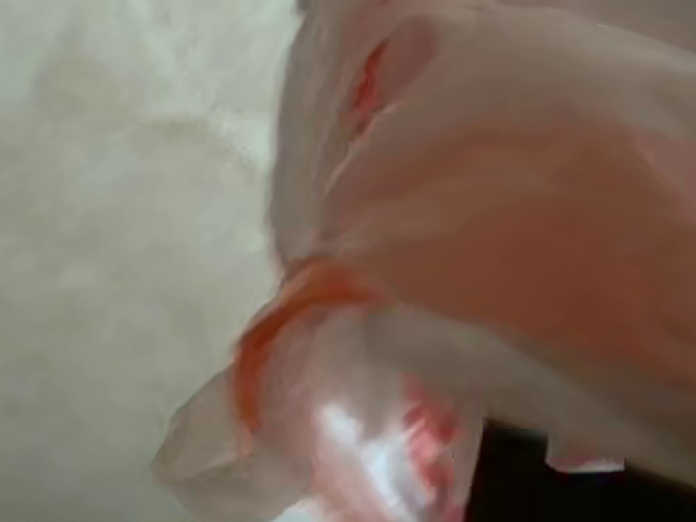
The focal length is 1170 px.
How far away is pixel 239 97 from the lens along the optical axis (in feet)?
1.476

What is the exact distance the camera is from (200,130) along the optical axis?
46.2 cm

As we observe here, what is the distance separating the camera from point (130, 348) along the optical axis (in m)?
0.560

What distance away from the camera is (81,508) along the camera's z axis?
2.136ft

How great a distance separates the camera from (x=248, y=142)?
1.530 ft

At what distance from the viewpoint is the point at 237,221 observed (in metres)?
0.497
